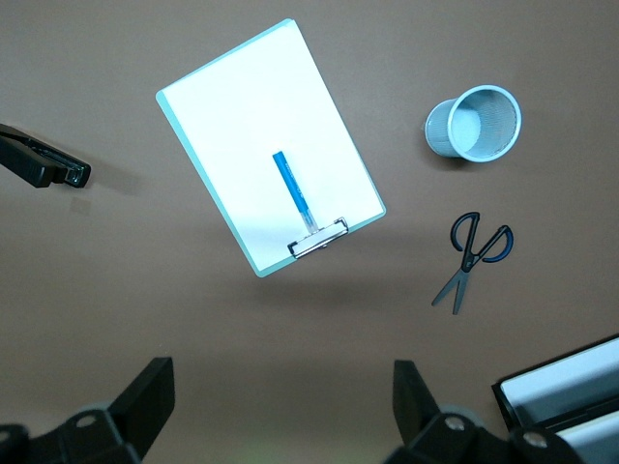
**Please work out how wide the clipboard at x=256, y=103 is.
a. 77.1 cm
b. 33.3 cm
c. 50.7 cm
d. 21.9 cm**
d.

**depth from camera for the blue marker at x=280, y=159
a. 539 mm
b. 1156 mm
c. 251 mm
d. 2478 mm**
a.

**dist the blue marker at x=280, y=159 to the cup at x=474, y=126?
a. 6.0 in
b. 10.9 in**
b.

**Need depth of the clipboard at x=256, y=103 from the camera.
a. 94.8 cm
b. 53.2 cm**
b.

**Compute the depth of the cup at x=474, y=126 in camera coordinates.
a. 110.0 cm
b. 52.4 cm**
b.

